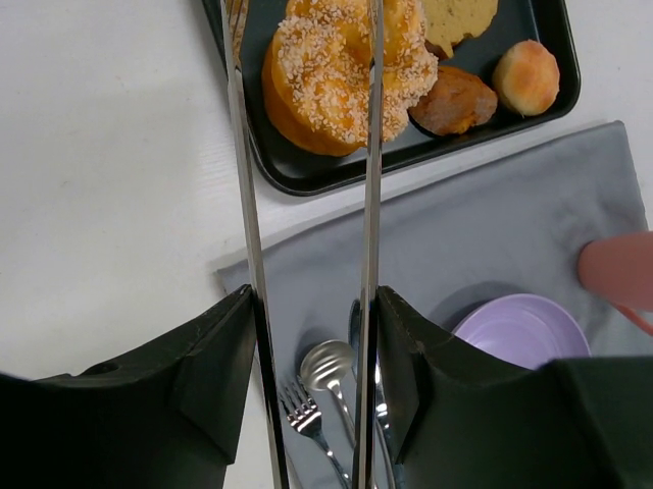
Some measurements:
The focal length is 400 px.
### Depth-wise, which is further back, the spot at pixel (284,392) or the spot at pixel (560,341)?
the spot at pixel (560,341)

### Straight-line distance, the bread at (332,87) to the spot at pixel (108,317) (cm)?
22.3 cm

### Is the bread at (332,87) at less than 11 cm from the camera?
no

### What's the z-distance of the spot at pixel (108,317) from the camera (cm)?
28.5 cm

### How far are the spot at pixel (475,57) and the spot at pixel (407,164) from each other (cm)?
14.3 cm

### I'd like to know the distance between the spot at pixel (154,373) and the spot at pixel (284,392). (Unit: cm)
26.7 cm

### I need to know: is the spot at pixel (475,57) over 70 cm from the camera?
no

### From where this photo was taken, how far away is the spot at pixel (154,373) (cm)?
6.8 cm

